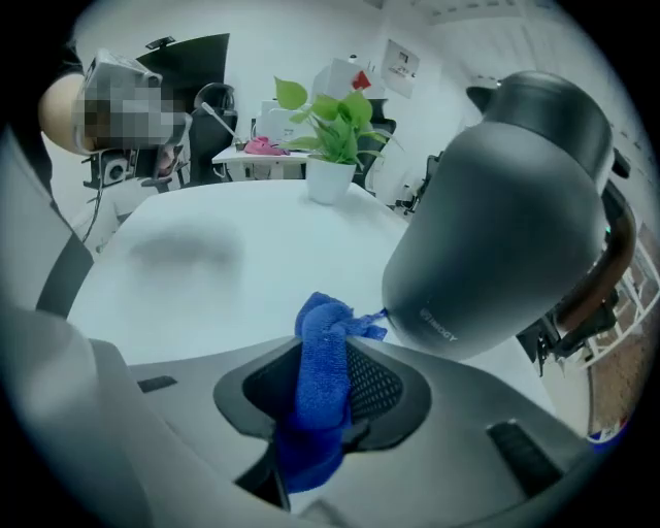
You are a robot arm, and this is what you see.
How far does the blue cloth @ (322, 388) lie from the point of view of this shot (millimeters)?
78mm

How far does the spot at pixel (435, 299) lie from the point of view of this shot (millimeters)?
86mm

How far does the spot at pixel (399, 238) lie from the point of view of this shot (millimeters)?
246mm

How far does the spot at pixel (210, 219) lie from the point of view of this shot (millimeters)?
210mm

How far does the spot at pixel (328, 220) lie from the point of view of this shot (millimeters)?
254mm

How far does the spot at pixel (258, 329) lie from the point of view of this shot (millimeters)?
113mm

